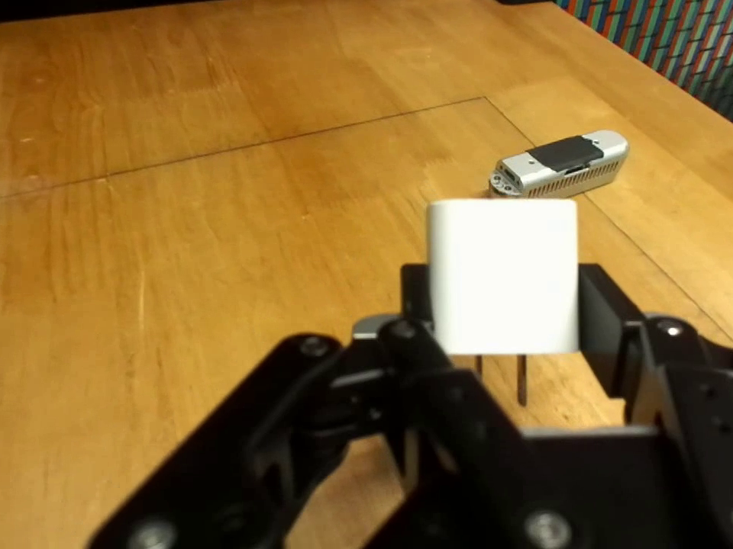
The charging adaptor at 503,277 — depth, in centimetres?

About 14.8 centimetres.

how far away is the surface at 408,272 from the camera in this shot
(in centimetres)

About 15.9 centimetres.

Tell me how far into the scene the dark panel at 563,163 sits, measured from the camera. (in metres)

About 0.291 metres.

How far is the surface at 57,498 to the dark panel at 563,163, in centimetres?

About 26.5 centimetres.

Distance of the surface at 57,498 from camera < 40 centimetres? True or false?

True.

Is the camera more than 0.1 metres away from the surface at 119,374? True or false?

True.

